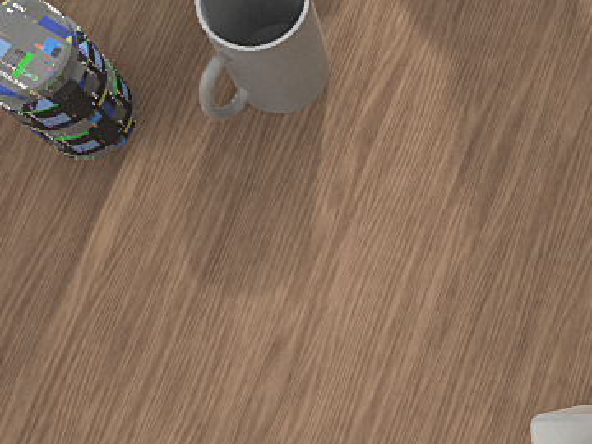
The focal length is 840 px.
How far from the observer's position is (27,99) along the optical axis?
59.4cm

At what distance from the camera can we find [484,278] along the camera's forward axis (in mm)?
622

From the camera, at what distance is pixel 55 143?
2.190ft

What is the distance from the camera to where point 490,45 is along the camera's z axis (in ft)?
2.204
